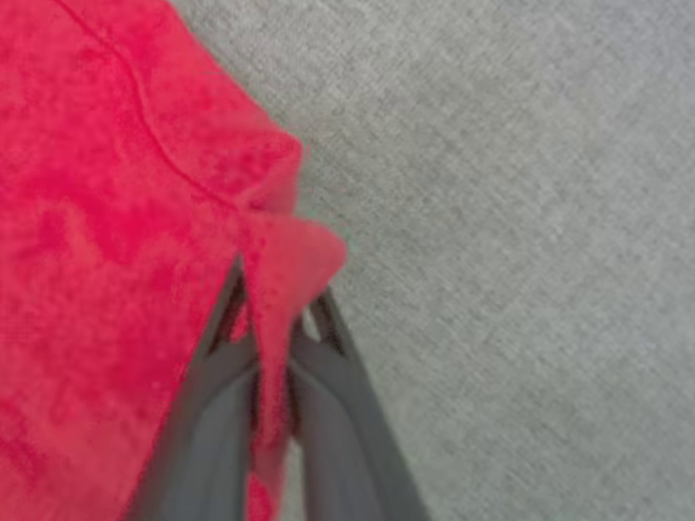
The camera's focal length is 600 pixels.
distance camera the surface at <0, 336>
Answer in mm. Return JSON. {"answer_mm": 125}
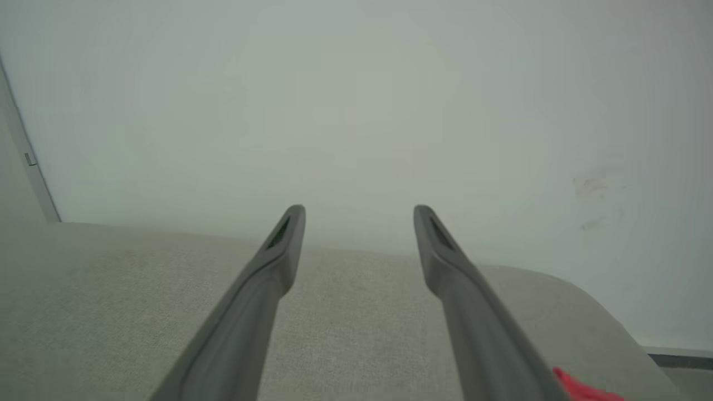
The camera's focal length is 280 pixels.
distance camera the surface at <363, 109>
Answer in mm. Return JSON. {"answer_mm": 545}
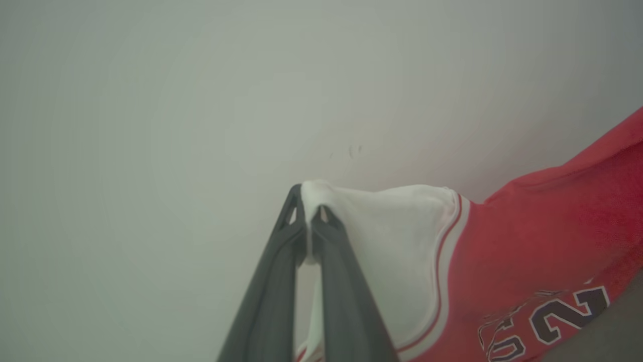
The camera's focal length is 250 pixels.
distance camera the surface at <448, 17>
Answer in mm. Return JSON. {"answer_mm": 257}
